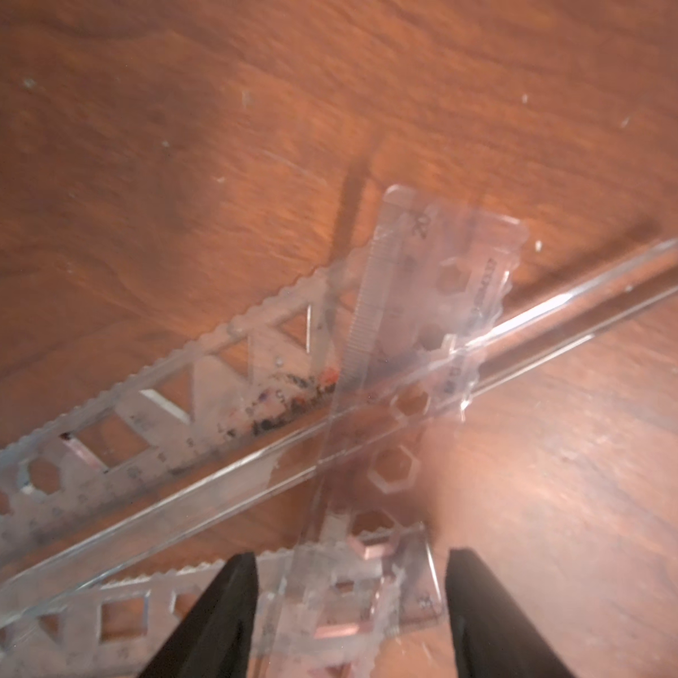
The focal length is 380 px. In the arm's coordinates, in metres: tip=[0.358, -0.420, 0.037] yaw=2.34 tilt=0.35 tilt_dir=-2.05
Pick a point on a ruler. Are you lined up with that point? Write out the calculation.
Ruler: pixel (384, 594)
Where the gripper would land: (364, 517)
Offset right in the picture ≈ 0.006 m
Offset up in the picture ≈ -0.024 m
Picture right, in the arm's axes = (cos(yaw), sin(yaw)) = (cos(2.34), sin(2.34)) = (-0.696, 0.718)
Picture up, in the arm's axes = (-sin(yaw), cos(yaw)) = (-0.718, -0.696)
Move = offset right · picture right + offset up · picture up = 0.006 · (-0.696, 0.718) + (-0.024) · (-0.718, -0.696) = (0.013, 0.021) m
New position = tip + move = (0.358, -0.420) + (0.013, 0.021) = (0.371, -0.399) m
Length of the move = √(0.013² + 0.021²) = 0.025 m
Lined up (within 0.02 m)? 0.025 ≥ 0.02, so no
